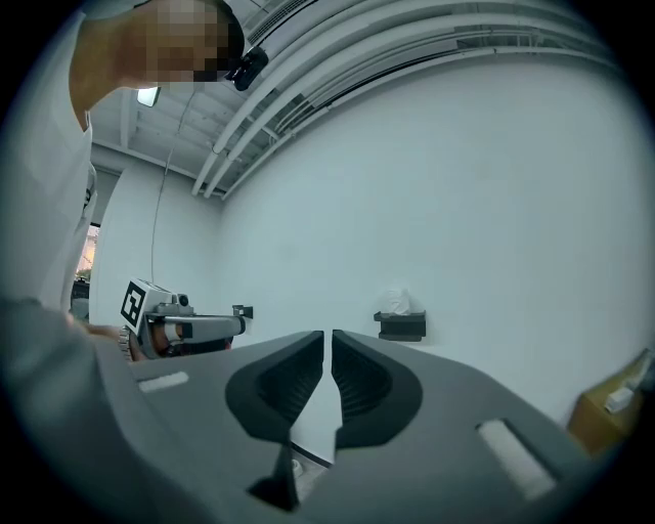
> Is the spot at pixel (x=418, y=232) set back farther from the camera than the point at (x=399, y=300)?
Yes
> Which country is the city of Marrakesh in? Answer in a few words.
Morocco
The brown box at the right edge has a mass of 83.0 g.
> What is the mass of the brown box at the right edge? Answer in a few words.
83.0 g
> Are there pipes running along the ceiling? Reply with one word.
Yes
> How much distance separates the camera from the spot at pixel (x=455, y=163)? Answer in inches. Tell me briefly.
19.3 inches from the camera.
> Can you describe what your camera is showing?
A fisheye view past dark gripper jaws shows a person in a white top leaning in at the left, a second device with a square marker, and a pale-walled room with pipes along the ceiling.
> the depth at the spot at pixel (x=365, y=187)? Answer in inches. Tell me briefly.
About 29.1 inches from the camera.
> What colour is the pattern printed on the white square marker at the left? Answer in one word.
Black
